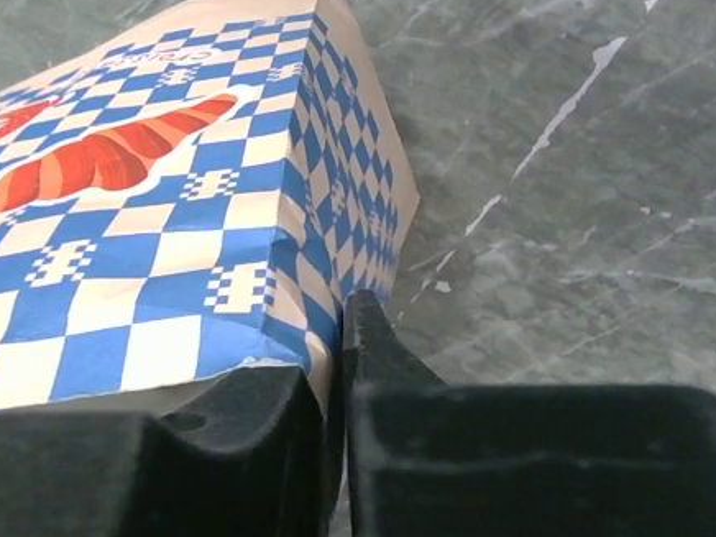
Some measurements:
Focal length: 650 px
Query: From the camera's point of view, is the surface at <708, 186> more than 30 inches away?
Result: No
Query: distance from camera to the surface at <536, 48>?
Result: Around 0.367 meters
